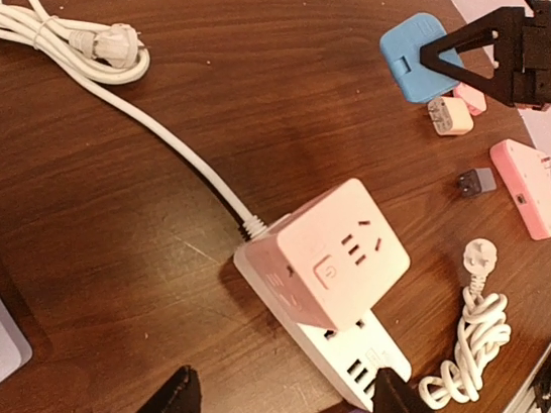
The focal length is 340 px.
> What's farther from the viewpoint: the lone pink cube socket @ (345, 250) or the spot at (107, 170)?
the spot at (107, 170)
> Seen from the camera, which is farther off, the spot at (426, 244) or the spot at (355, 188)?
the spot at (426, 244)
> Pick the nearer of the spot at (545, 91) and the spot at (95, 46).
the spot at (545, 91)
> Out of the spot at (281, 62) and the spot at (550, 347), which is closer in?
the spot at (281, 62)
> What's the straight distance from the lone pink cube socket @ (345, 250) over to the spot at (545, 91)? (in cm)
15.1cm
